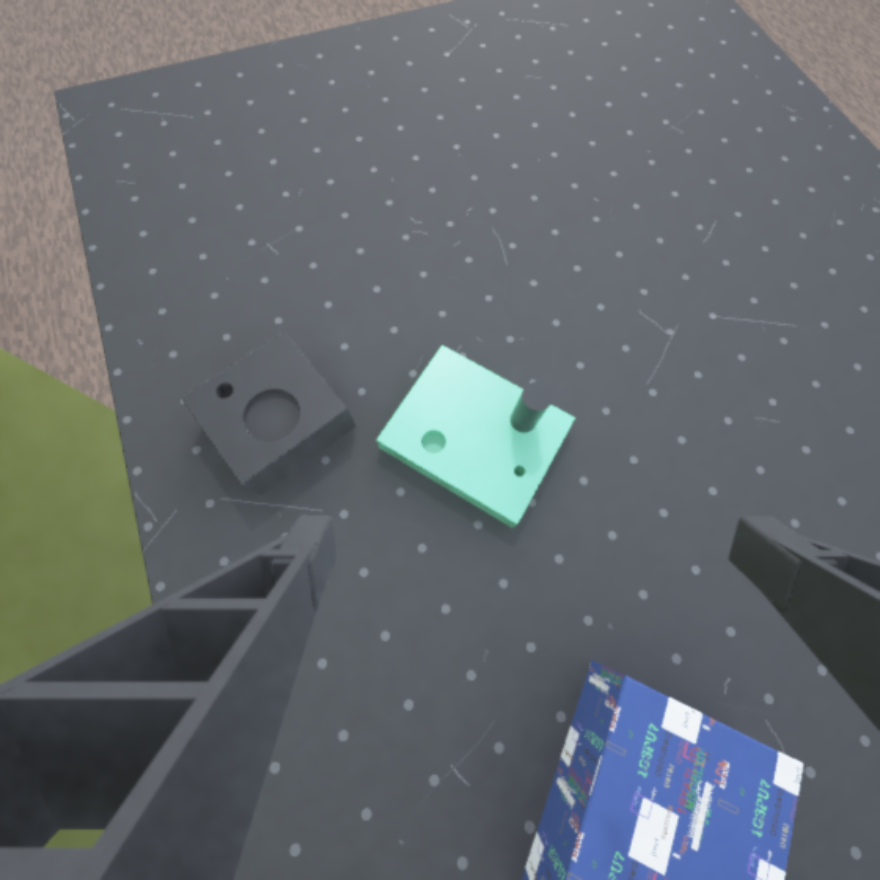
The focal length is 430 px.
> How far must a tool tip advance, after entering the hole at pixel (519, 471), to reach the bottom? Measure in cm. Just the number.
1.4
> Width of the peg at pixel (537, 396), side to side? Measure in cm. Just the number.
1.8
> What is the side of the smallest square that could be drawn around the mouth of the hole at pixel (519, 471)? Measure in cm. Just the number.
0.7
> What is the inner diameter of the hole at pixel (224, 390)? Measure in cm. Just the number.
1.1
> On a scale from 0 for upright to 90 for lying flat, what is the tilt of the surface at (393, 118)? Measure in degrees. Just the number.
90
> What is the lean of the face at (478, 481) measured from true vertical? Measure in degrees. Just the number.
90
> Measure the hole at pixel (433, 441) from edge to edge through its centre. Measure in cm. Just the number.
1.6
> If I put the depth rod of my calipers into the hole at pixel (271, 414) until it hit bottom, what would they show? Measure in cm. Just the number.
0.5
